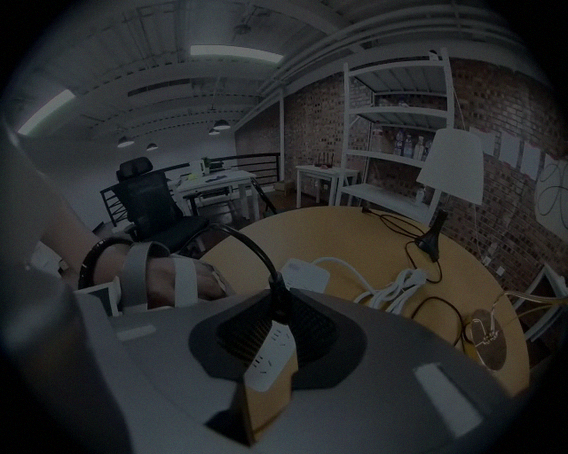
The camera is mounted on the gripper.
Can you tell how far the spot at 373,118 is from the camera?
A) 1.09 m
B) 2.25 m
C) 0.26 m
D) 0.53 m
A
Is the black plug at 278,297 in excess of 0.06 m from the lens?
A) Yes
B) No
A
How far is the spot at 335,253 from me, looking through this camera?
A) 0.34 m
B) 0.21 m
A
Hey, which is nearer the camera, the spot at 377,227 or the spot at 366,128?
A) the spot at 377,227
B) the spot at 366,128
A
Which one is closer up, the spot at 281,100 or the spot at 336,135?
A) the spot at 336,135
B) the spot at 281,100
A
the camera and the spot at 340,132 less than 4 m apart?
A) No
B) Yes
B
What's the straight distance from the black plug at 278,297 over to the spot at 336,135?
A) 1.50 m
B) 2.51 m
B
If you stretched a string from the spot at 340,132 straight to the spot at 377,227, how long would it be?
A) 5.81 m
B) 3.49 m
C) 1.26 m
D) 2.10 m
D
